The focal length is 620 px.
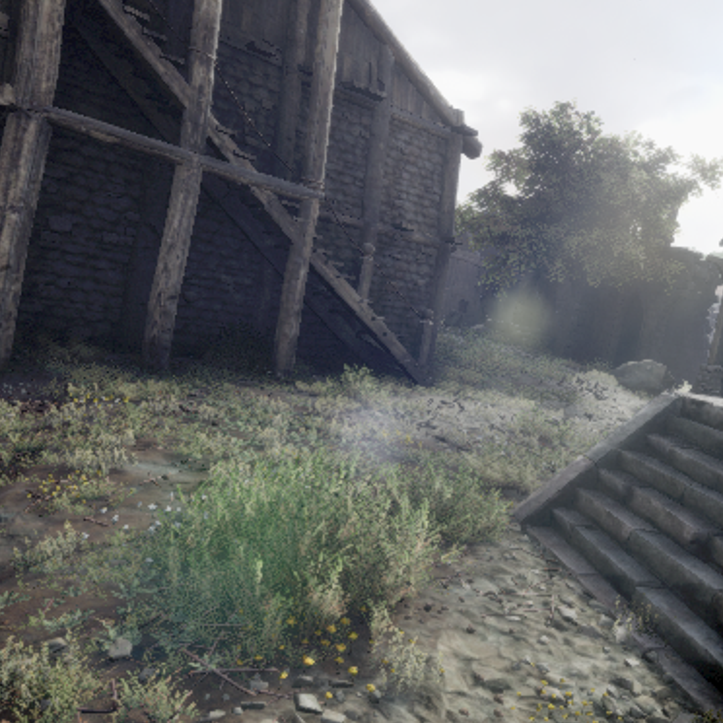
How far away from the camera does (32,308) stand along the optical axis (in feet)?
41.2

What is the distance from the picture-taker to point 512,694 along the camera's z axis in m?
3.45

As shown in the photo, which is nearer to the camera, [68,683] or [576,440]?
[68,683]

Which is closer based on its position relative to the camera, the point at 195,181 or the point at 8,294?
the point at 8,294

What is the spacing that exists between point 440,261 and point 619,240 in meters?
13.7

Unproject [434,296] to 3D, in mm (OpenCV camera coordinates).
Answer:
(2124, -1801, 17130)

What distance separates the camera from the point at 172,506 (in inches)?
220

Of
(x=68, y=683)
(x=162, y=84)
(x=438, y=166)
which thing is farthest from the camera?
(x=438, y=166)

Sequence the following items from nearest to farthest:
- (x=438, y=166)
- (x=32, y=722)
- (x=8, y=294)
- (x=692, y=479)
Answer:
(x=32, y=722) < (x=692, y=479) < (x=8, y=294) < (x=438, y=166)

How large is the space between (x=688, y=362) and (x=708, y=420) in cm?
2851

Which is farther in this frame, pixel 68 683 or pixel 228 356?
pixel 228 356

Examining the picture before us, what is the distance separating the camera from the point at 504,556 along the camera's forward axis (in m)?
5.37

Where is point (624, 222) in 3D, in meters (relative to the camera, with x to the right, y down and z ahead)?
(11.63, -6.10, 25.88)

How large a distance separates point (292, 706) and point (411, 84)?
51.0 ft

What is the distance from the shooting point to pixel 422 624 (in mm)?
4103

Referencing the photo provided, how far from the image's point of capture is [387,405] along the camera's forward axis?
37.6 ft

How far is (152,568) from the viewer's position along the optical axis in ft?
14.7

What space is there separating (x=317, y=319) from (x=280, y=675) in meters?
12.5

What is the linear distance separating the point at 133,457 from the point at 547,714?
14.8 feet

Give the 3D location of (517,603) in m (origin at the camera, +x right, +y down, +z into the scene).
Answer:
(1.20, 1.83, 4.55)

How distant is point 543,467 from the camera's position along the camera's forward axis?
8.55 metres

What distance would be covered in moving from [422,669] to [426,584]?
1.05 meters

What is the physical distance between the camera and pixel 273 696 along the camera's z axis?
128 inches
